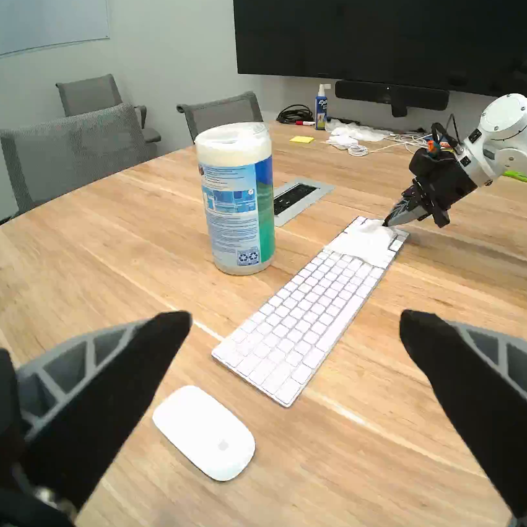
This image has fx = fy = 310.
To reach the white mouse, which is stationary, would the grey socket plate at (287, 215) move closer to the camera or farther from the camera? closer
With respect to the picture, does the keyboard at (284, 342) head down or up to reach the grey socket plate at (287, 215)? up
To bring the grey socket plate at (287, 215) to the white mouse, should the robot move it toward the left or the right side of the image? left
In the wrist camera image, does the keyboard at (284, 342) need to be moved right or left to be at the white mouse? left
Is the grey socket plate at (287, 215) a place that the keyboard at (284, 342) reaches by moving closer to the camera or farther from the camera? farther
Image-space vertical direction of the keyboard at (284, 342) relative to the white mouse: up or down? up
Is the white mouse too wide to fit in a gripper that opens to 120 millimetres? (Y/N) N
